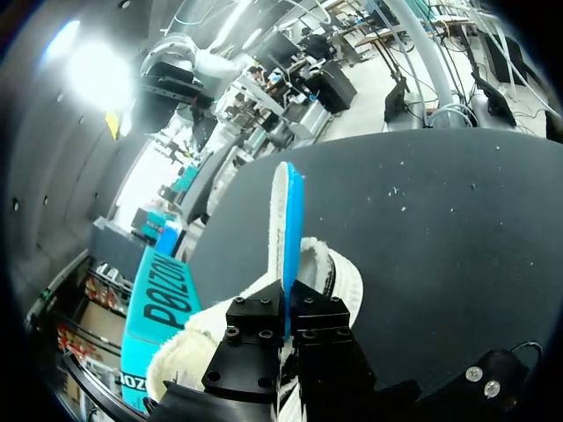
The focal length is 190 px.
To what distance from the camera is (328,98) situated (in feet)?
5.698

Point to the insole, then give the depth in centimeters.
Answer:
(288,220), 10.9 centimeters

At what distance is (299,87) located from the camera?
1.855 m

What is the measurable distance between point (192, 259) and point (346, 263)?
534 millimetres

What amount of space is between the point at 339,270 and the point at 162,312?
0.302 metres

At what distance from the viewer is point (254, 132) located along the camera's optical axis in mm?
2957

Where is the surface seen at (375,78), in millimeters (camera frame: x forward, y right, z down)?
(1700, 1134, -1778)

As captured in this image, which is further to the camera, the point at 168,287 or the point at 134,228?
the point at 134,228

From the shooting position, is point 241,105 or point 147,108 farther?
point 241,105

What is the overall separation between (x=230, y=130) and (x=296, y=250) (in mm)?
4113

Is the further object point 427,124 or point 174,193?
point 174,193

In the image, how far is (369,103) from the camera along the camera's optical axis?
153.4 cm

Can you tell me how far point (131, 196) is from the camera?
11.558 ft

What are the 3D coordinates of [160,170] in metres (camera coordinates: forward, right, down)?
(3.943, -3.316, -1.220)

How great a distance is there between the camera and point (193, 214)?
1086mm

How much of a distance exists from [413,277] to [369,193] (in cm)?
10.4

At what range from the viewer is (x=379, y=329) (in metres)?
0.115

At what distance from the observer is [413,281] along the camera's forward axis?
116mm
